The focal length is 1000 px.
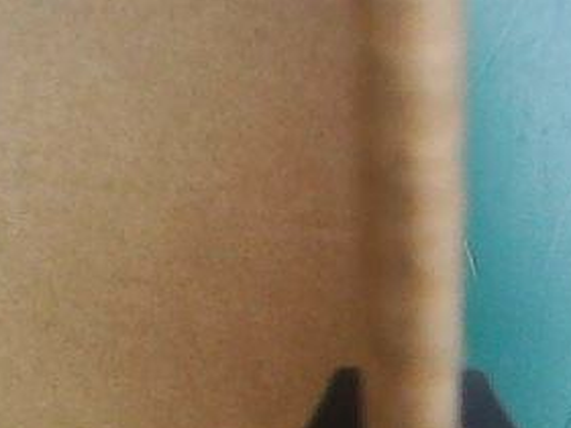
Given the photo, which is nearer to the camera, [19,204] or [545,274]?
[19,204]

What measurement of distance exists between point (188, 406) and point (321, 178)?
4.8 cm

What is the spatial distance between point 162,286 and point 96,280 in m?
0.011

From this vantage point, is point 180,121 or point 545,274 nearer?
point 180,121

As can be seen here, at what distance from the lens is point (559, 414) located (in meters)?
0.289

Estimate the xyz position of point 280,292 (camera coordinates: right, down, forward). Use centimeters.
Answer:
(-0.1, 1.3, 17.1)

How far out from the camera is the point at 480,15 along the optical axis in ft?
0.939

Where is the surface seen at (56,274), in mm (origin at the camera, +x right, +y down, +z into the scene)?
(-38, 10, 177)

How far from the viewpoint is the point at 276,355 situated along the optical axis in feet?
0.574

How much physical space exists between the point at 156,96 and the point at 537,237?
0.157 metres

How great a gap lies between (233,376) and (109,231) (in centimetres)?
3.3

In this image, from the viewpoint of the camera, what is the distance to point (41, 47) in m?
0.165

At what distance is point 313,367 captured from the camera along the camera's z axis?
17.4 cm

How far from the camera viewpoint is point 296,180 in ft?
0.541

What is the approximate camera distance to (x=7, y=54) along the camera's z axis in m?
0.166

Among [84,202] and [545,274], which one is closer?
[84,202]

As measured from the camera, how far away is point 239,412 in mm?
179

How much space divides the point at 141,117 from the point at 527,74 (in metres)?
0.153

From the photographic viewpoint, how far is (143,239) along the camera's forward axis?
0.567 ft

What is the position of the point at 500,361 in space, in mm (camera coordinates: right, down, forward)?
(63, 43, 291)

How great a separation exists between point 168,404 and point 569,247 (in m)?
0.148
